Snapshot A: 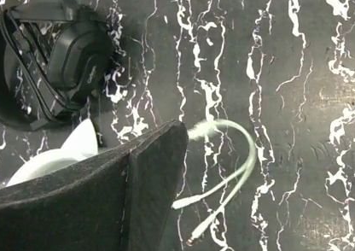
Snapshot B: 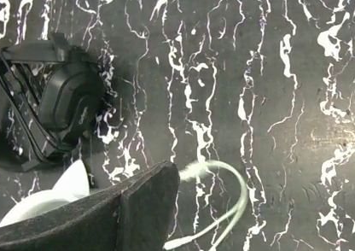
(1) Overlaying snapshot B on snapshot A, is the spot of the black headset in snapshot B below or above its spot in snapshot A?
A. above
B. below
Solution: B
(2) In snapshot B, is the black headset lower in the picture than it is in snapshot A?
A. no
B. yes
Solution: B
